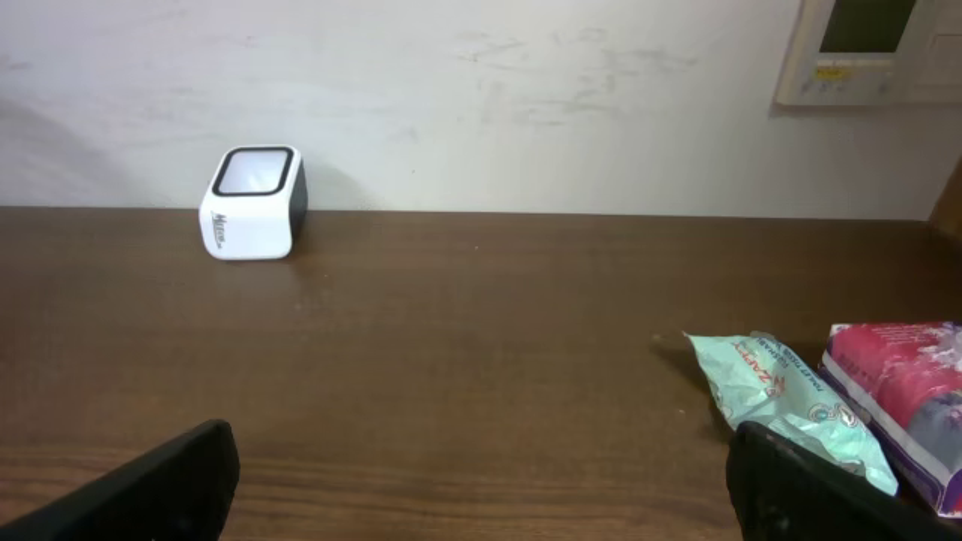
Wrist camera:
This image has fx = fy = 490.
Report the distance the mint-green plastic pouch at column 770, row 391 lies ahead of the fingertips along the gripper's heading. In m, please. 0.169
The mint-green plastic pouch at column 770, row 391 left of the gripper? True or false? false
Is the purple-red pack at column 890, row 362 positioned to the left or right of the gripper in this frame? right
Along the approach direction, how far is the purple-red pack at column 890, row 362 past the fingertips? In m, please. 0.176
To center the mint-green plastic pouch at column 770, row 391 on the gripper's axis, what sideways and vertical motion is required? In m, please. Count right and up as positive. 0.179, -0.121
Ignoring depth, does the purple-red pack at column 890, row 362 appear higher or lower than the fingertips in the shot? higher
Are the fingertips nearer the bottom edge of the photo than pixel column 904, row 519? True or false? false
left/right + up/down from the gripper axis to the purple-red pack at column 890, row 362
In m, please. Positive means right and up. 0.253, -0.105
